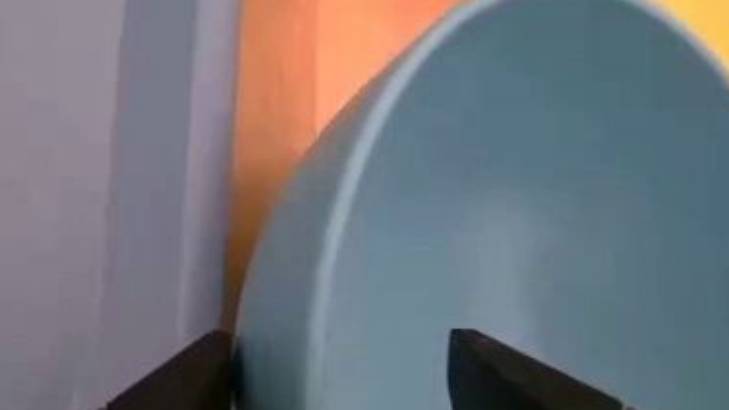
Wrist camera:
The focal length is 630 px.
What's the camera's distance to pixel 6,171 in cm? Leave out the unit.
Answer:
12.2
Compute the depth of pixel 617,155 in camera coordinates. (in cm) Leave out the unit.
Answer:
16.3
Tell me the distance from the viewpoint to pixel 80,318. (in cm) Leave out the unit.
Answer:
12.6
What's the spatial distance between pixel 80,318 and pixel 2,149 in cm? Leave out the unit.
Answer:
3.9
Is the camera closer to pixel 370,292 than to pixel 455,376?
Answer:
No.
